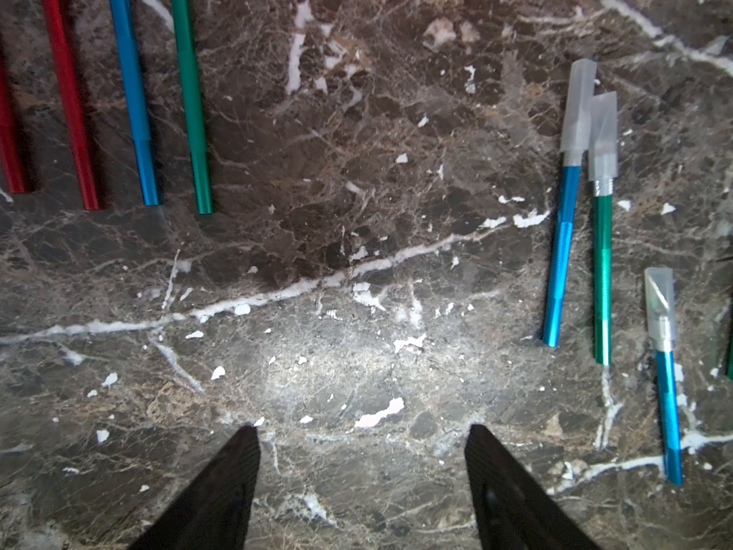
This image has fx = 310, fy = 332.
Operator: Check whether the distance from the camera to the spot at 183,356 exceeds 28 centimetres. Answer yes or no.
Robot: No.
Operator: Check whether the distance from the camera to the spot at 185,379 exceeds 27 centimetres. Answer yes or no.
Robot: No.
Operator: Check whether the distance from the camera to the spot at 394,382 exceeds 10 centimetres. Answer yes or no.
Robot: Yes.
